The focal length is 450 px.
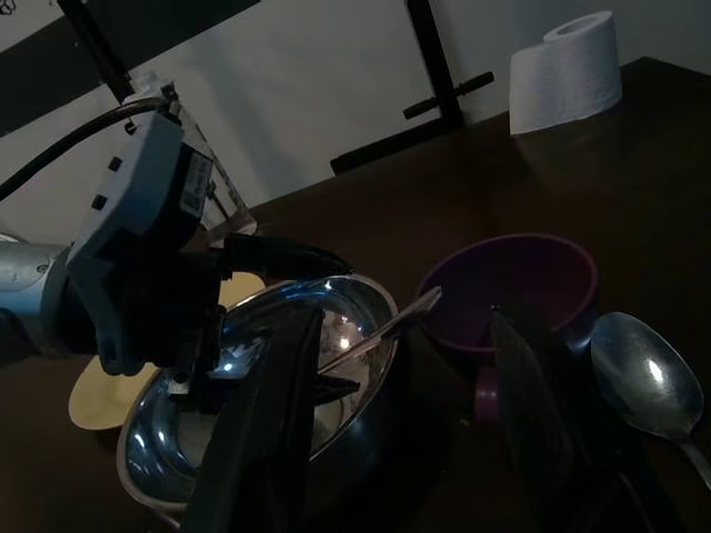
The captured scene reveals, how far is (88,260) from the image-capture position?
17.4 cm

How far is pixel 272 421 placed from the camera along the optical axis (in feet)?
0.229

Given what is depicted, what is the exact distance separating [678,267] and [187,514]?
1.003 ft

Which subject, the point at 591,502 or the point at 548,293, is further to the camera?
the point at 548,293

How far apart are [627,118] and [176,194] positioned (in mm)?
467

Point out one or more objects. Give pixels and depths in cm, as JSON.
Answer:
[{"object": "spoon", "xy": [647, 385], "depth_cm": 20.2}]

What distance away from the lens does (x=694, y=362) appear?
0.217m

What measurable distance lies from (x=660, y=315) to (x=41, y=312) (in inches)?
12.49

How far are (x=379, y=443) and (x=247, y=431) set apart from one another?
15.7 centimetres

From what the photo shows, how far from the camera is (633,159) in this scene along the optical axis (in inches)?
15.79

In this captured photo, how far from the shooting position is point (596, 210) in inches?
14.24

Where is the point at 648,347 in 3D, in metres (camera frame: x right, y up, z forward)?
(0.138, -0.039, 0.215)

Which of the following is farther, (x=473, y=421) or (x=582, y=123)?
(x=582, y=123)

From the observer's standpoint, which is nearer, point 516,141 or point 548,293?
point 548,293

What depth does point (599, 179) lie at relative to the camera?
39.7cm

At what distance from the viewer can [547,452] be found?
7.6 cm

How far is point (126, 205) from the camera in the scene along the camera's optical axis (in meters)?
0.168

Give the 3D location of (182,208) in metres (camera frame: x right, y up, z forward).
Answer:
(-0.071, 0.023, 0.187)
